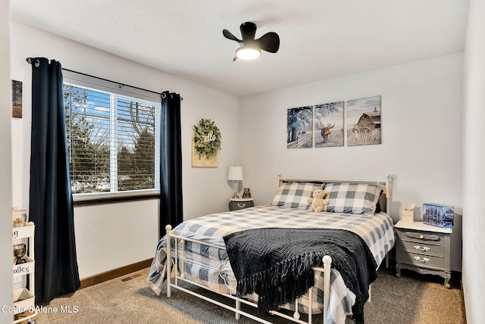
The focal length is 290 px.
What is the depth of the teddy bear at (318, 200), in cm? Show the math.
Endpoints: (318, 189), (318, 212)
Actual size ≈ 28.7 cm
Apparent size = 212 − 189 = 23 px
Depth = focal length × actual size ÷ apparent size = 290 × 28.7 ÷ 23 = 361.9 cm
